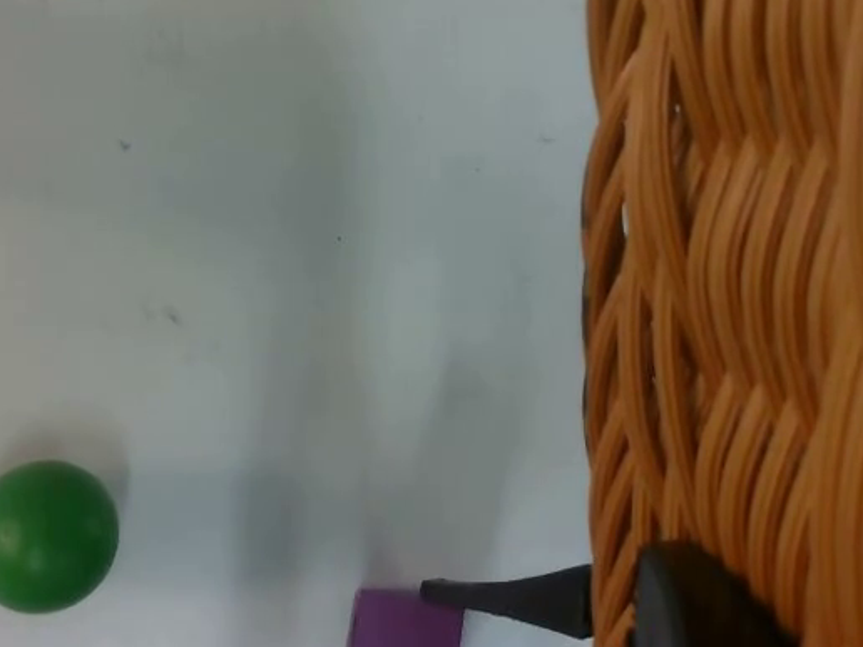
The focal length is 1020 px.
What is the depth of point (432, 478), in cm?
41.4
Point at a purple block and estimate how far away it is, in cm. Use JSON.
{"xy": [407, 637], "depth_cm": 39.2}
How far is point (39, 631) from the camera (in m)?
0.327
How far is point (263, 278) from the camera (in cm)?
36.9
